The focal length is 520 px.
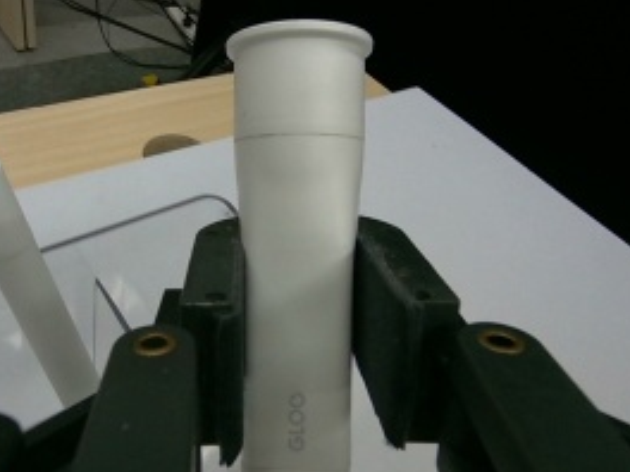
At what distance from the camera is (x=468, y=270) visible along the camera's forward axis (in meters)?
0.339

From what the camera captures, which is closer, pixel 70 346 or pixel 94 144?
pixel 70 346

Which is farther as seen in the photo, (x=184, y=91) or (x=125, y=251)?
(x=184, y=91)

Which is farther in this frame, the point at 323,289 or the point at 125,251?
the point at 125,251

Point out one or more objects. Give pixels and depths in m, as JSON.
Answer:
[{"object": "white glue stick", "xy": [297, 234], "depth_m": 0.080}, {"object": "holder", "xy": [141, 244], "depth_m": 0.156}]

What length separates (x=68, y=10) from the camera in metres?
1.664

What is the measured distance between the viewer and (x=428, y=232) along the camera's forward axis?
352mm

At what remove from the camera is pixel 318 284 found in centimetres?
8.2

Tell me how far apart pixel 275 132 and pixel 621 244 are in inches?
15.88

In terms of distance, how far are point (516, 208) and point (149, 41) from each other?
1577mm

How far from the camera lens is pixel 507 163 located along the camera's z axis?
441 millimetres

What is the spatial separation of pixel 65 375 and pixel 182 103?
313 millimetres

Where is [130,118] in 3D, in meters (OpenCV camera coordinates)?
(-0.139, -0.089, 0.375)

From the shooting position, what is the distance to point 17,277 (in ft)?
0.388

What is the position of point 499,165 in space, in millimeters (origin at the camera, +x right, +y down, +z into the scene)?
(147, -57, 437)

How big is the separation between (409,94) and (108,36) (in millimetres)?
1467

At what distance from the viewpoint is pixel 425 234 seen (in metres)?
0.351

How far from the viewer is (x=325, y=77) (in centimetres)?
7.8
